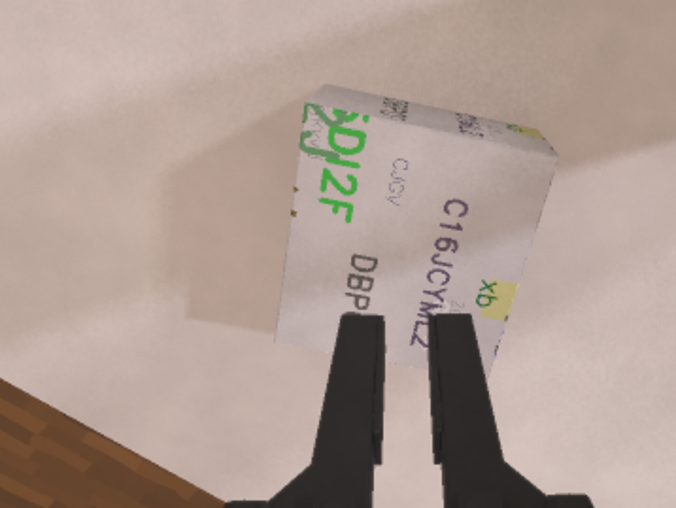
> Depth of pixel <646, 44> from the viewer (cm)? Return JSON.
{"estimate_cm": 20.9}
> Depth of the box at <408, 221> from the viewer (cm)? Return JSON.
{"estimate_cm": 21.0}
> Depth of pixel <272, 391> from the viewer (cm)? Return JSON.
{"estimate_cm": 31.4}
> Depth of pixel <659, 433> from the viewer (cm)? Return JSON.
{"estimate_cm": 29.1}
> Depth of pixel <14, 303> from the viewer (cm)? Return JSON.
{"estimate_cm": 31.0}
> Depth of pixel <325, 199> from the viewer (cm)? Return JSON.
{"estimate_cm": 21.1}
